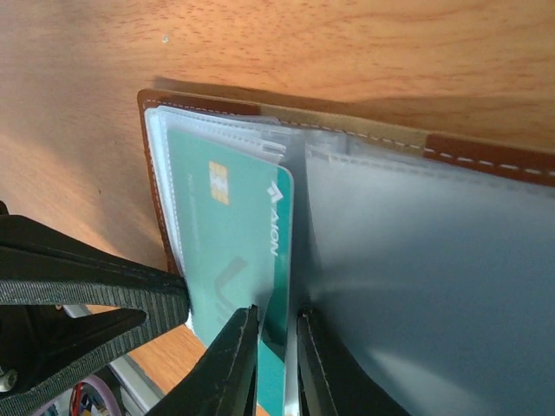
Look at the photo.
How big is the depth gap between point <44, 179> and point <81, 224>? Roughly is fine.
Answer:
38 mm
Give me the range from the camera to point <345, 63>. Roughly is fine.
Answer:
71 mm
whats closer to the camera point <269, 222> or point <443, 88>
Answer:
point <443, 88>
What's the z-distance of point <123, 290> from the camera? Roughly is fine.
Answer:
121 mm
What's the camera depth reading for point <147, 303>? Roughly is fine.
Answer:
126 mm
